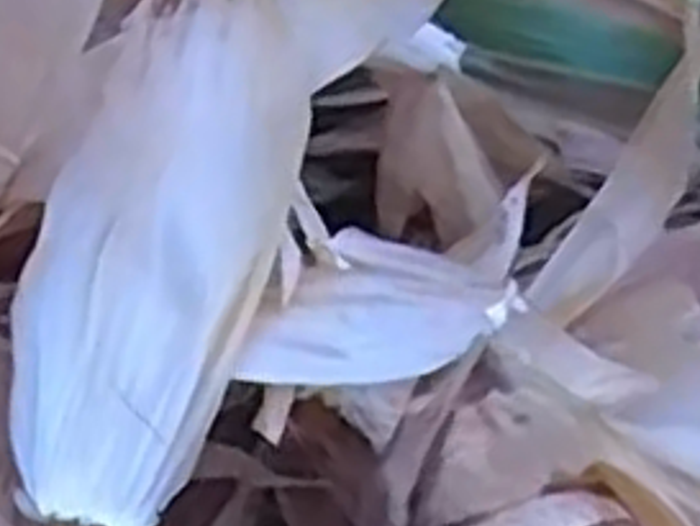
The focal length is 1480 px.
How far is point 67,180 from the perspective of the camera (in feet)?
1.759

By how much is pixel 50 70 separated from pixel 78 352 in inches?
4.03

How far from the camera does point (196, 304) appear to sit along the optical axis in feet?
1.739

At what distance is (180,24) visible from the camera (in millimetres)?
576

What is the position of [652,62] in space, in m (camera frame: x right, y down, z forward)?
(0.144, -0.096, 0.736)

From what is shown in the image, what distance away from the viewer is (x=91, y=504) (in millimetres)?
501

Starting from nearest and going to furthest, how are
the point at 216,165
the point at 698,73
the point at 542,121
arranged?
the point at 216,165 < the point at 698,73 < the point at 542,121

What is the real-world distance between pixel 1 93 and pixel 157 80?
7.0cm

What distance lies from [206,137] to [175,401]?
106 mm

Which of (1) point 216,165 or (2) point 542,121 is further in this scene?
(2) point 542,121

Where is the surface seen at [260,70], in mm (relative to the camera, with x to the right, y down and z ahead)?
(-34, -73, 566)

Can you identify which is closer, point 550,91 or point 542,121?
point 550,91

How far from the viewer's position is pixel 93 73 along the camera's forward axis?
0.553 meters

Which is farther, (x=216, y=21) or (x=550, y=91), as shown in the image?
(x=550, y=91)

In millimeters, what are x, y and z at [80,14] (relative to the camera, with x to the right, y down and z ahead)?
(-96, -89, 521)

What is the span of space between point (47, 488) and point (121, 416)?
0.117 ft

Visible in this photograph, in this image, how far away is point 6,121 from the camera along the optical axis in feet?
1.758

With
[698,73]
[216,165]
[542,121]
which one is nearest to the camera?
[216,165]

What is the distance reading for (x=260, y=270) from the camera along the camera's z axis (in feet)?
1.714

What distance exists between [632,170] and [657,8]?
80mm

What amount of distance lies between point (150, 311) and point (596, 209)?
30.1cm

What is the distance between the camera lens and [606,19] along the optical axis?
2.394 ft

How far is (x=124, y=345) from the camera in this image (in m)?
0.524
